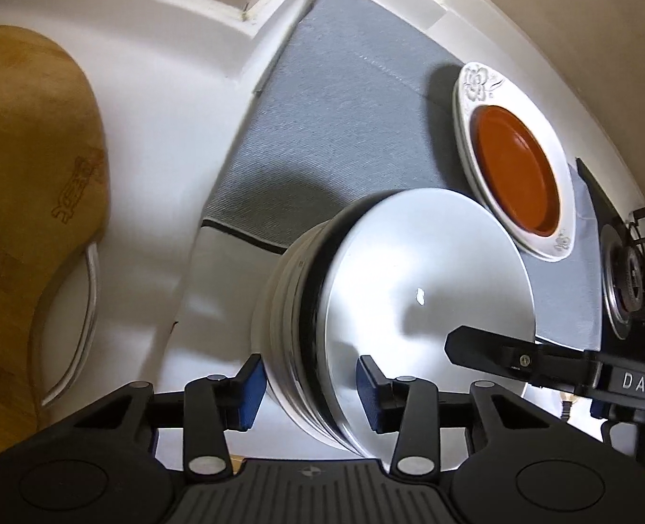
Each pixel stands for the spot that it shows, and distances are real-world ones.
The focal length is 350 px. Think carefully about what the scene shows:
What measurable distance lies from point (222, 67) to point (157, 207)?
0.119m

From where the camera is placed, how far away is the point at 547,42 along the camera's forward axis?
16.11 inches

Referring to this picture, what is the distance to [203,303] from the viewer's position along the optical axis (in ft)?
0.645

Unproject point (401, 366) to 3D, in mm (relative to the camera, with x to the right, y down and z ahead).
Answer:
(39, 51, 168)

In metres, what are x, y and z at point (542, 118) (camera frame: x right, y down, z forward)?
(0.281, -0.188, 0.365)

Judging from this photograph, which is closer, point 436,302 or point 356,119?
point 436,302

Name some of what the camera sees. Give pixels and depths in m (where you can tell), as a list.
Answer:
- stove burner [624,285]
- metal-rimmed dish [84,339]: 0.160 m
- orange plate [513,171]: 0.334 m
- grey mat [316,152]: 0.247 m

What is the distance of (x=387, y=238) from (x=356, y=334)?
0.046 meters

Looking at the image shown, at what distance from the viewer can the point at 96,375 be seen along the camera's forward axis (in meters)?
0.161

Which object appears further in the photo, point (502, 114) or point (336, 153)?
point (502, 114)

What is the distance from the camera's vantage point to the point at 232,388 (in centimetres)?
10.3

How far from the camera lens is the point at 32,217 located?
0.150m

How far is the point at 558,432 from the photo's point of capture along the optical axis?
60mm

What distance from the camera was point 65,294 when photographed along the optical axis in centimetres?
16.1

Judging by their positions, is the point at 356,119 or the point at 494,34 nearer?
the point at 356,119

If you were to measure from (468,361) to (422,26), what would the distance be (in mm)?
397

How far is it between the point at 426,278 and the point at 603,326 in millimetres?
473

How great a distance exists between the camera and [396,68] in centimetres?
30.7
